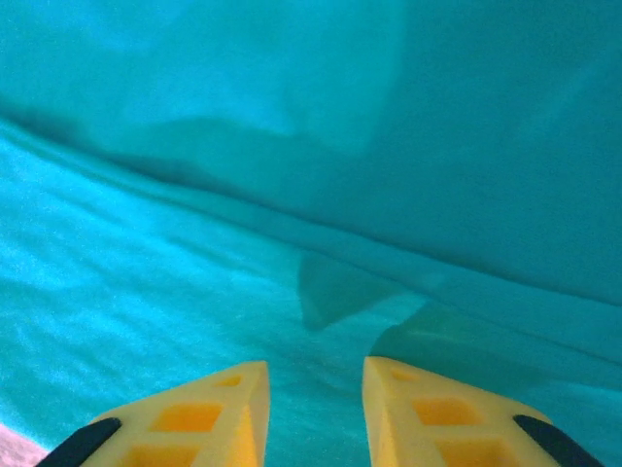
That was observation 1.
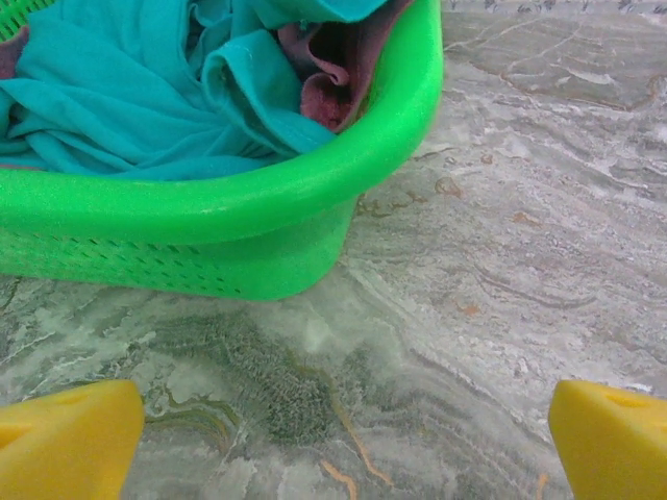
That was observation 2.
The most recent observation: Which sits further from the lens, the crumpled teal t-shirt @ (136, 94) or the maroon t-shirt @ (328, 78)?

the crumpled teal t-shirt

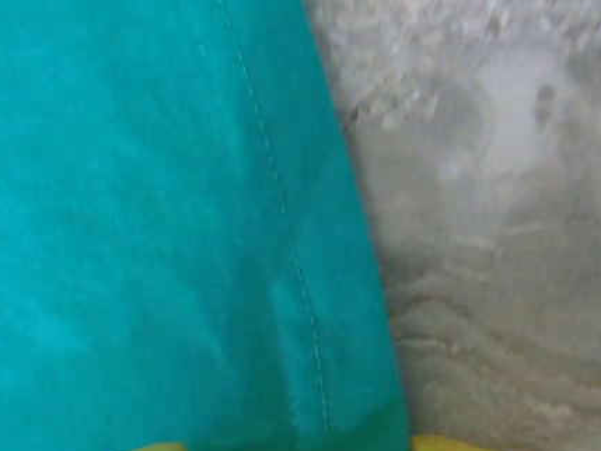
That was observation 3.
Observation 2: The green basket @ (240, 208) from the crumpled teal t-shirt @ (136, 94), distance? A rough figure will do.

15 centimeters

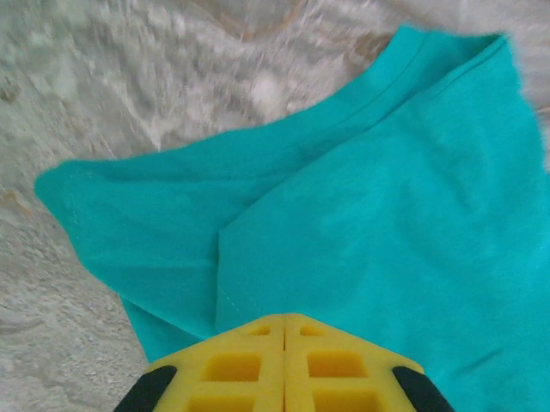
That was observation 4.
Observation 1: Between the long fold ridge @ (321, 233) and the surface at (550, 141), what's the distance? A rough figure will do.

5 centimeters

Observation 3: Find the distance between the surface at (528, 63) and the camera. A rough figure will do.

8 centimeters

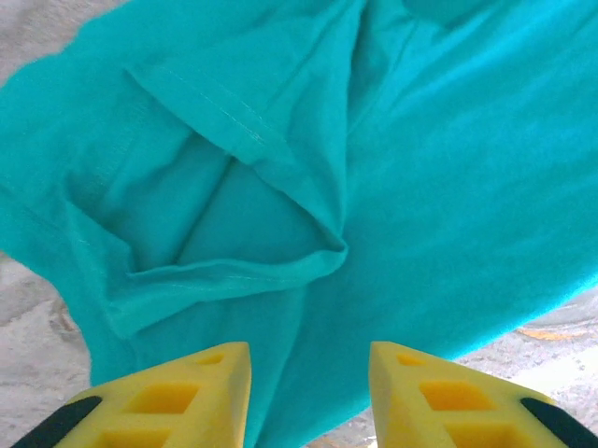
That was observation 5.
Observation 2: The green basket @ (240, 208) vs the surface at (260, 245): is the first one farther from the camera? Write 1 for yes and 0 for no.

0

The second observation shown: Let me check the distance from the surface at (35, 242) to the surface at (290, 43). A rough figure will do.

12 centimeters

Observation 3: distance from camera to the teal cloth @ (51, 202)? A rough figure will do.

10 centimeters

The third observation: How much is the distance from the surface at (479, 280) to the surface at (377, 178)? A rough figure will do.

2 centimeters

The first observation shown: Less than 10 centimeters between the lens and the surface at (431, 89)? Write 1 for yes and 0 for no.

1

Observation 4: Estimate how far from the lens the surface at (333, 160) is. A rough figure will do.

16 centimeters

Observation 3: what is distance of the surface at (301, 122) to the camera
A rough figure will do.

9 centimeters

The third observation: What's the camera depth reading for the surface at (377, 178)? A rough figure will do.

9 centimeters

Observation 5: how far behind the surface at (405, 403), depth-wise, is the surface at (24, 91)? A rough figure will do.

11 centimeters

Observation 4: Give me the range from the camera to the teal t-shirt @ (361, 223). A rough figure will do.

15 centimeters

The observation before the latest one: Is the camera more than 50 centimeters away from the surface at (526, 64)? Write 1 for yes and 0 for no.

0

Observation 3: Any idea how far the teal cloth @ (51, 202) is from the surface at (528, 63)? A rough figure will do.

8 centimeters

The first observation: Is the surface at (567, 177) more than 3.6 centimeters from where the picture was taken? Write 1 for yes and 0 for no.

1

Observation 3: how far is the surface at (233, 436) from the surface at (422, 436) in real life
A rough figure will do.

3 centimeters

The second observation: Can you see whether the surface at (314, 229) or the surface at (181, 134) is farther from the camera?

the surface at (181, 134)

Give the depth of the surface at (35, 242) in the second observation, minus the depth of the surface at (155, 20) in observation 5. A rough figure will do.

-3 centimeters

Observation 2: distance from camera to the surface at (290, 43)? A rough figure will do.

15 centimeters

